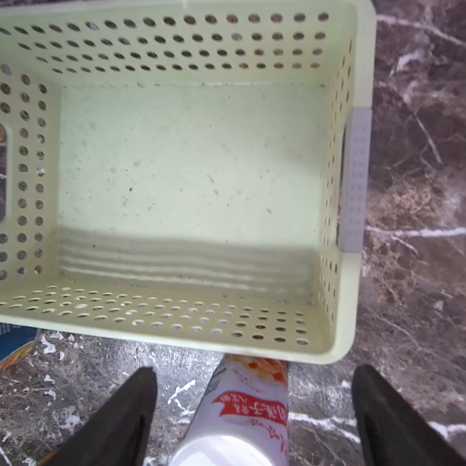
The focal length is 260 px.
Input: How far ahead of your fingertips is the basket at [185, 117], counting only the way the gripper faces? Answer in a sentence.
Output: Only counting the approach direction, the basket at [185, 117] is forward of the fingertip plane by 20.8 cm.
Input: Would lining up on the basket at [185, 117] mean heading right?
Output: No.
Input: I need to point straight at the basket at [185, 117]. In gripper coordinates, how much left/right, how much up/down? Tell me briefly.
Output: You'd move 6.6 cm left and 6.9 cm up.
